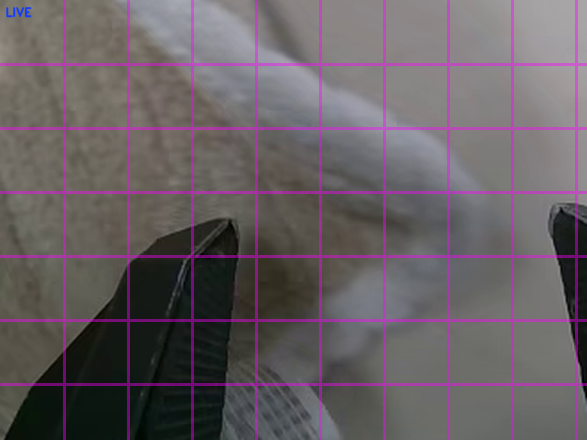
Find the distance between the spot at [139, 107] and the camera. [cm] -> approx. 11.1 cm
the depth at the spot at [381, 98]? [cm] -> approx. 11.6 cm
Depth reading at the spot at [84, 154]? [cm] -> approx. 10.9 cm
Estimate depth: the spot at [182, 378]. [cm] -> approx. 7.3 cm
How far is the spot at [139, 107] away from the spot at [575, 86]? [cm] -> approx. 7.9 cm
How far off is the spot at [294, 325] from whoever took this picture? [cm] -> approx. 11.0 cm
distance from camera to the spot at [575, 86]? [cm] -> approx. 12.8 cm
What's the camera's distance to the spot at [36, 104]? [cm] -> approx. 11.0 cm
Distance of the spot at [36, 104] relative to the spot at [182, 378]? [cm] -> approx. 5.8 cm
